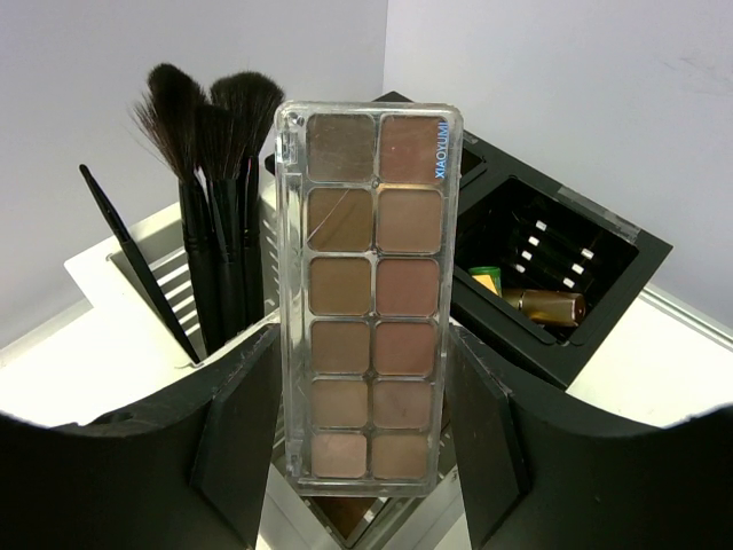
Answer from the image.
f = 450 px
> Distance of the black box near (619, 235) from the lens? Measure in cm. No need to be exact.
22
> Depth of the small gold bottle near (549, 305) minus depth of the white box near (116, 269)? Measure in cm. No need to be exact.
6
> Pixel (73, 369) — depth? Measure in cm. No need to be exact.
31
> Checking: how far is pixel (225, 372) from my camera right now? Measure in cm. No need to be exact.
10
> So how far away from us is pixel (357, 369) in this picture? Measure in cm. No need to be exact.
13
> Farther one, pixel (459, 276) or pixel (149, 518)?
pixel (459, 276)
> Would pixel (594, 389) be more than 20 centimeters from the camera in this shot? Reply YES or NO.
YES
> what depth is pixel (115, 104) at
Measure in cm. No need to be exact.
30
